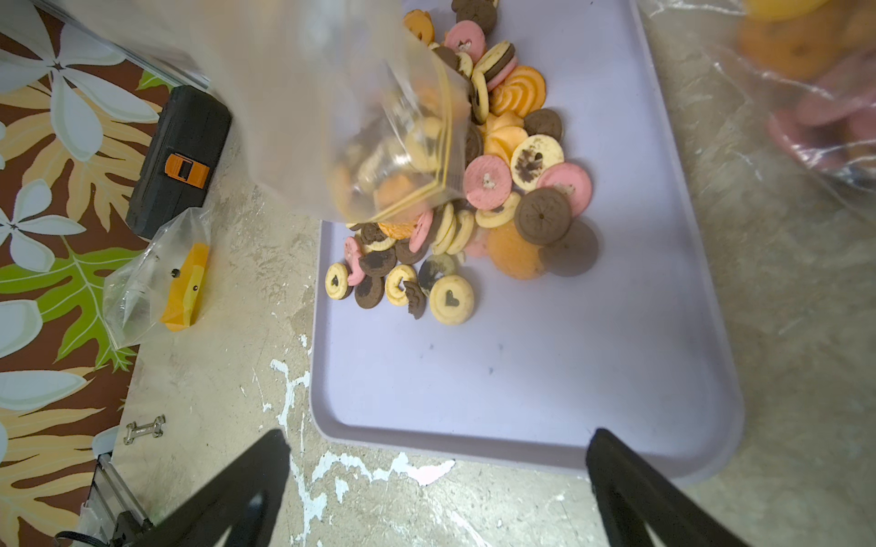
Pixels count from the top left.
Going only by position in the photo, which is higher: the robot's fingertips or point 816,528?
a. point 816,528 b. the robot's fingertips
b

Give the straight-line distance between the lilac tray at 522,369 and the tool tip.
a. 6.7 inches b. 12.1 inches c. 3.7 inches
c

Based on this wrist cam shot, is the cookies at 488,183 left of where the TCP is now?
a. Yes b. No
b

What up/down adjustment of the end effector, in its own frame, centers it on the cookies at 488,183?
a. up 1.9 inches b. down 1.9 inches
a

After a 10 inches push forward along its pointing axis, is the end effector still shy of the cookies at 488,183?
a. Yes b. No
b

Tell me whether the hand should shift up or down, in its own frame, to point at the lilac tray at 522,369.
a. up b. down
b

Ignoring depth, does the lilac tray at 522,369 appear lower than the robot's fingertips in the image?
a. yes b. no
b

